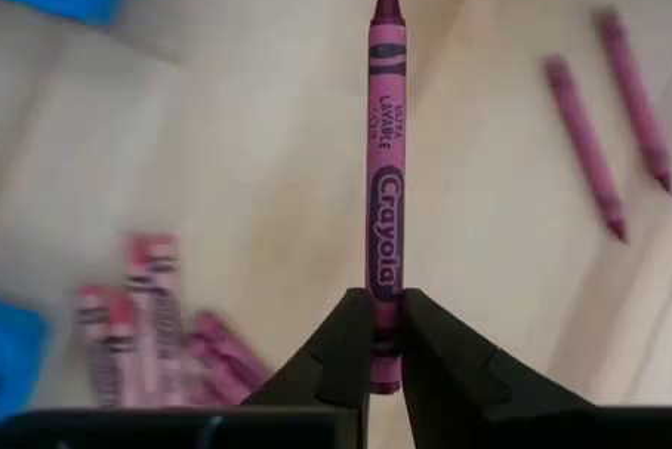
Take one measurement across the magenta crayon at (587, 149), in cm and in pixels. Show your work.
Real span ≈ 9.3 cm
Edges: (551, 57), (624, 240)
Span in pixels = √((624 - 551)² + (240 - 57)²) = 197 px
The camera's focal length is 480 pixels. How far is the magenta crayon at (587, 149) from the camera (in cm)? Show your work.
Distance from the camera = focal length × real span / span in pixels = 480 × 9.3 / 197 = 22.7 cm
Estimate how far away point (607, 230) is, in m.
0.23
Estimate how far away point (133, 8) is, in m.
0.18
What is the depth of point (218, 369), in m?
0.19
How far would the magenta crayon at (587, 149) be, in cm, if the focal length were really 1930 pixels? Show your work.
Distance from the camera = focal length × real span / span in pixels = 1930 × 9.3 / 197 = 91.1 cm
